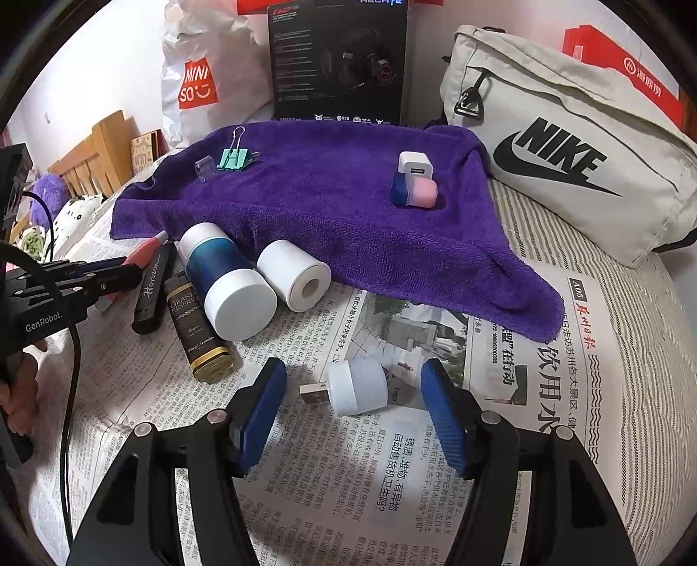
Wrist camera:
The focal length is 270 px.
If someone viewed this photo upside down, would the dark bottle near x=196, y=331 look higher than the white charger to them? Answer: Yes.
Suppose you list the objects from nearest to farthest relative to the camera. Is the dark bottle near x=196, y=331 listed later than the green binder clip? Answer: No.
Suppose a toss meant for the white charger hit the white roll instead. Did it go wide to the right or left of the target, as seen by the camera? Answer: Left.
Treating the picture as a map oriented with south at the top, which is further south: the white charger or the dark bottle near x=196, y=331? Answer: The white charger.
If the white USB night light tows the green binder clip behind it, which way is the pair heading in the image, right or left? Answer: Right.
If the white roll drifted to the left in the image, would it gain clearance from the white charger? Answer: Yes.
